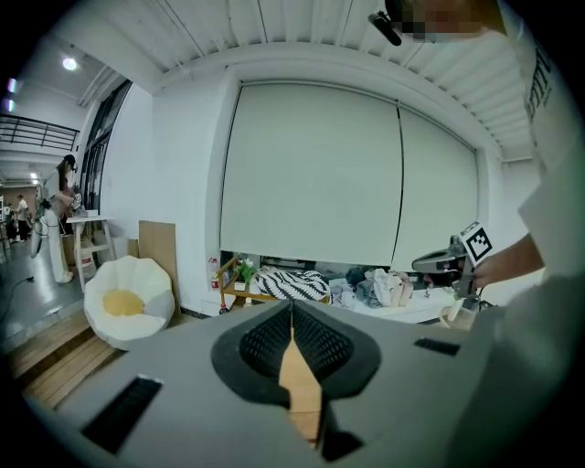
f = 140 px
Check whether the distance from the camera to point (171, 236) exceeds 25 inches. Yes
Between point (329, 313) and point (304, 124), what's closest to the camera? point (329, 313)
Depth of point (379, 213) from the viewer in inches? A rough figure will do. Number only. 46
how far away is point (398, 268) from the camera in this shot
(in inches) A rough figure will do. Number only. 49
Let me know the depth of point (193, 306). (in inches) A rough figure will do. Number only. 46
